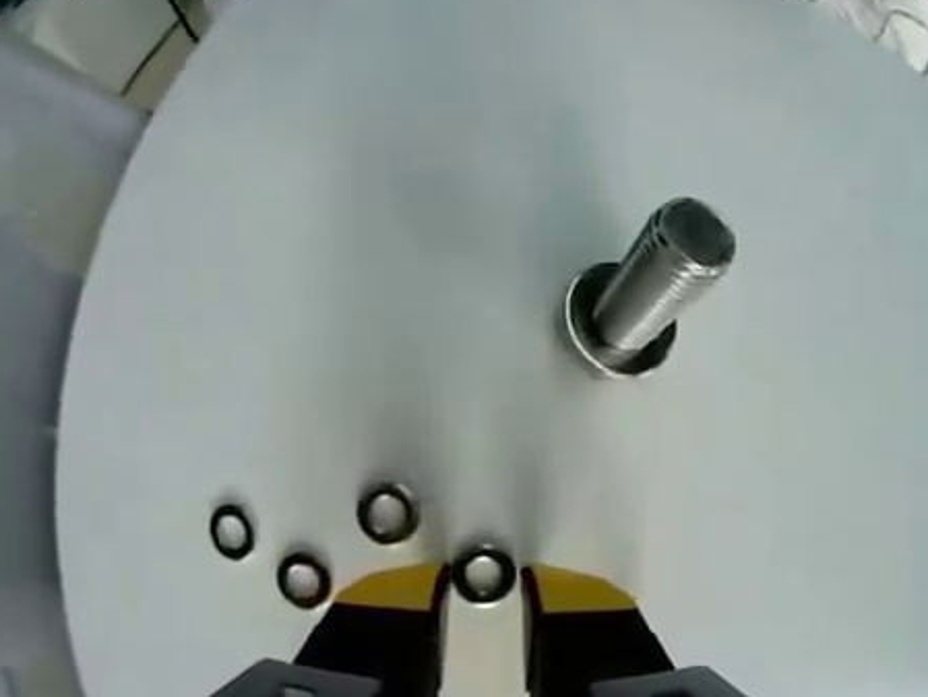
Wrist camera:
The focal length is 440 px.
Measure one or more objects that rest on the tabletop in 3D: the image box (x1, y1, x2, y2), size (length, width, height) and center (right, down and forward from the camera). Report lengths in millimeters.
1. silver metal bolt: [564, 199, 736, 378], [33, 24, 66], [43, -12, 108] mm

